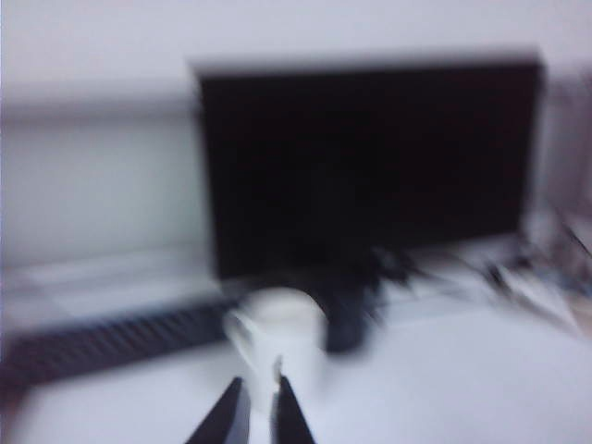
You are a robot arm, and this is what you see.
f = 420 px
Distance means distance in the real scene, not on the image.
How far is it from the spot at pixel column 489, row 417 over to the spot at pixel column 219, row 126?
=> 479 millimeters
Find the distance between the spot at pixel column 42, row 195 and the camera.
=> 619 millimeters
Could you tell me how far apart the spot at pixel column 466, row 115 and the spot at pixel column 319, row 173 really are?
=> 243 millimeters
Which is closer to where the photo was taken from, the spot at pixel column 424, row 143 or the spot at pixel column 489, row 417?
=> the spot at pixel column 489, row 417
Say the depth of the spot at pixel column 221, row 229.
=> 603 millimeters
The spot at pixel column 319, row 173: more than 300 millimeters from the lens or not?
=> yes
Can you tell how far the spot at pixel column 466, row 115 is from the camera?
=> 639 millimeters
